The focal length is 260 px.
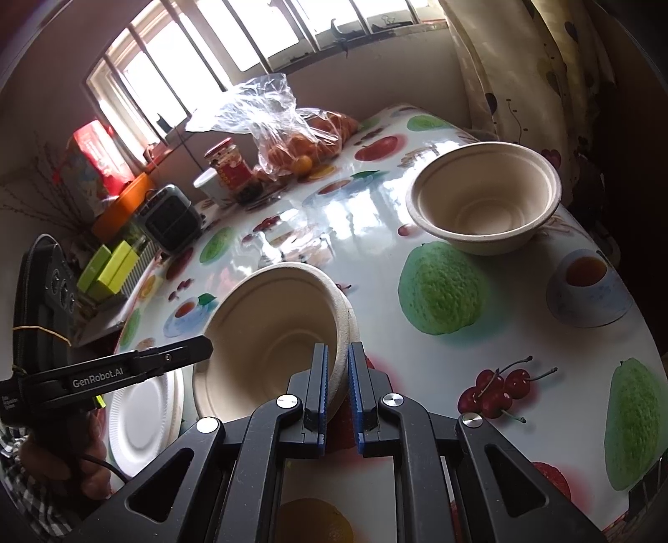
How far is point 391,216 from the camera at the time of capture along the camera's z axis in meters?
0.267

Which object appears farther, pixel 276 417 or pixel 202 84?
pixel 202 84

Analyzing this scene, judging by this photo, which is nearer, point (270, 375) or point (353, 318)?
point (353, 318)

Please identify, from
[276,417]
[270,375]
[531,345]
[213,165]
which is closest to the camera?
[276,417]

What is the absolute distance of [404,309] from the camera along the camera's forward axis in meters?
0.192

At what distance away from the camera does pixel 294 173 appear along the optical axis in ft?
1.441

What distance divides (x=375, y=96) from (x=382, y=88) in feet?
0.104

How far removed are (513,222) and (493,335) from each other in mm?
104

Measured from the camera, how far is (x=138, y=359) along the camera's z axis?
109mm

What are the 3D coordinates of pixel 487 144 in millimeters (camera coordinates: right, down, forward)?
(143, -130, 183)

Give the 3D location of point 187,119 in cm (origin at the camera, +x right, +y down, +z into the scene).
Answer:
(-45.0, -50.7, 57.8)

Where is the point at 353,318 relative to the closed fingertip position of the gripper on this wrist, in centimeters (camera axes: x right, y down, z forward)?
(1.0, -1.8, 1.1)

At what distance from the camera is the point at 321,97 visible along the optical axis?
1.771 feet

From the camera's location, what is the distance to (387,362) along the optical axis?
0.172 meters

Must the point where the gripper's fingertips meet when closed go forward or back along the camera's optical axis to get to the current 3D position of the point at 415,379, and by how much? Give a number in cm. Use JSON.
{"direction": "forward", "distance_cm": 2.7}

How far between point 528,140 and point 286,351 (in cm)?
50.8

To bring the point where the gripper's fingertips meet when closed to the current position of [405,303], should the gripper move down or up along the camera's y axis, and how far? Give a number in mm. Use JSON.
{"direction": "up", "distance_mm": 21}

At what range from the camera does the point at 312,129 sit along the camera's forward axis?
1.398 ft

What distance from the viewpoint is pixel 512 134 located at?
32.3 centimetres

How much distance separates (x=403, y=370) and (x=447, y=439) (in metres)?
0.101

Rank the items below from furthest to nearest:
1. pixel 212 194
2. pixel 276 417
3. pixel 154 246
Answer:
pixel 154 246 → pixel 212 194 → pixel 276 417

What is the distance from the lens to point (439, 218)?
0.672ft

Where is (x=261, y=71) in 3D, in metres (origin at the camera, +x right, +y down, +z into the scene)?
(-0.208, -0.616, 0.533)

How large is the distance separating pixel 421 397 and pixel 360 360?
0.240 ft

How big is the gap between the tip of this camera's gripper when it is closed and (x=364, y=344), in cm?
6.4

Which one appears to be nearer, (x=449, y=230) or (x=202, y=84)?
(x=449, y=230)

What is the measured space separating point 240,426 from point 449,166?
253 millimetres
